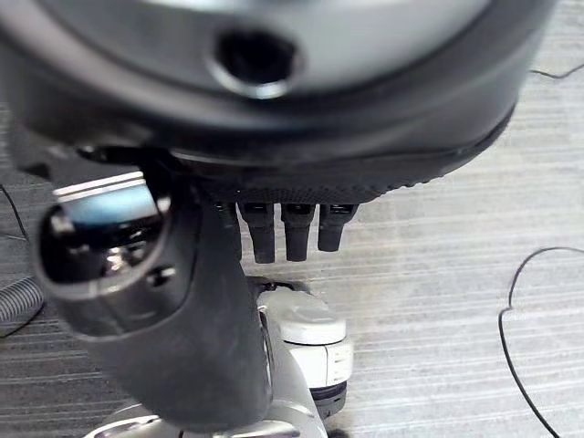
**Question:** The point at x=463, y=329 and the point at x=297, y=164: which of them is farther from the lens? Answer in a sentence.
**Answer:** Of the point at x=463, y=329 and the point at x=297, y=164, the one with the larger depth is the point at x=463, y=329.

**Question:** Who's farther from the camera here, the point at x=366, y=267 or the point at x=204, y=403? Answer in a sentence.
**Answer:** Depth comparison of the point at x=366, y=267 and the point at x=204, y=403: the farther is the point at x=366, y=267.

**Question:** How much distance lies between the point at x=297, y=164 and the point at x=508, y=218, point to point? Answer in a sentence.
**Answer:** The real-world distance between the point at x=297, y=164 and the point at x=508, y=218 is approximately 0.814 m.

**Question:** Report the depth value at the point at x=508, y=218. Answer in a sentence.
**Answer:** The z-distance from the camera to the point at x=508, y=218 is 0.676 m.

**Question:** Which is the more distant of the point at x=130, y=218 and the point at x=494, y=359? Answer in a sentence.
**Answer:** Out of the point at x=130, y=218 and the point at x=494, y=359, the one further from the camera is the point at x=494, y=359.

